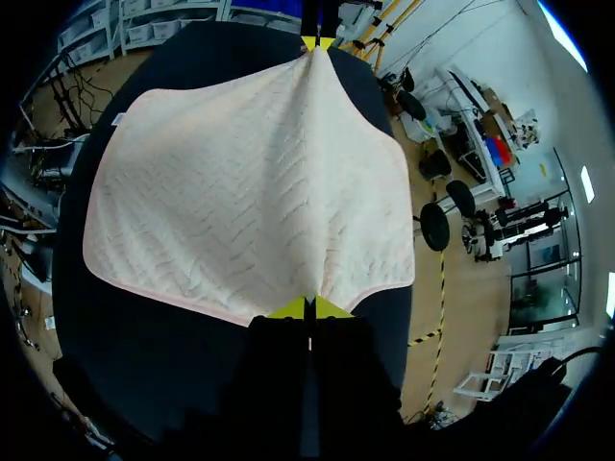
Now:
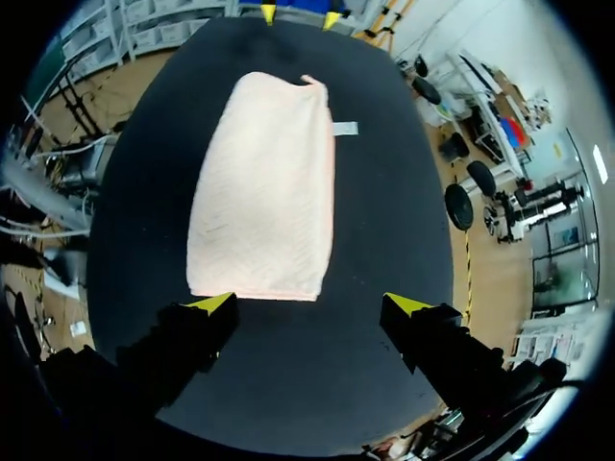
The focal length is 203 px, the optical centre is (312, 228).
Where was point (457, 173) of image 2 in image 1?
[437, 191]
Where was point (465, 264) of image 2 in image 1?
[439, 284]
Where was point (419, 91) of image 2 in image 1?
[403, 106]
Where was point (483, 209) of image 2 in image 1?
[462, 228]
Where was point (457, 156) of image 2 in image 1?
[439, 173]
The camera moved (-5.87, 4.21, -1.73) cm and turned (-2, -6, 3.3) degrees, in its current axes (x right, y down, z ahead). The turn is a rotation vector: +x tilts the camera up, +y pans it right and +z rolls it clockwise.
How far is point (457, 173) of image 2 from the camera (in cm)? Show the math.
In image 1: (437, 191)
Lens distortion: too large to triangulate
Estimated depth ≈ 152.2 cm
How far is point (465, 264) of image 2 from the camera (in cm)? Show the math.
In image 1: (439, 284)
Lens distortion: too large to triangulate
Estimated depth ≈ 133.5 cm
